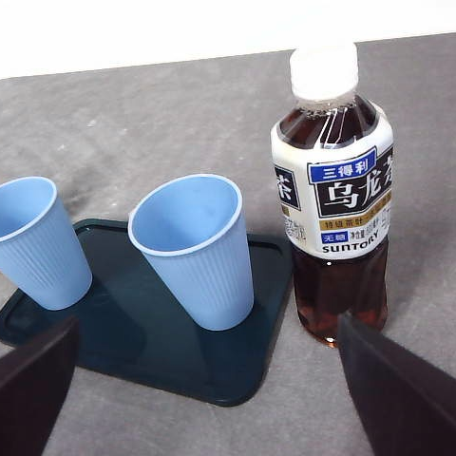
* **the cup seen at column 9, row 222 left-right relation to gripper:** left
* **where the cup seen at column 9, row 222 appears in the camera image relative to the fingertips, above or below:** above
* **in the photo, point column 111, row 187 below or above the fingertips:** above
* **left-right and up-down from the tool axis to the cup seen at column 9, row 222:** 6.9 in to the left and 2.4 in down
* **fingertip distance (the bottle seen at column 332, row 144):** 4.8 in
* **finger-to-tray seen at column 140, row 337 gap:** 9.9 in
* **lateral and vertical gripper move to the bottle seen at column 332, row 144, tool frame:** 2.3 in to the right and 1.4 in up
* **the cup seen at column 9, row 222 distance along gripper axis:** 9.9 in
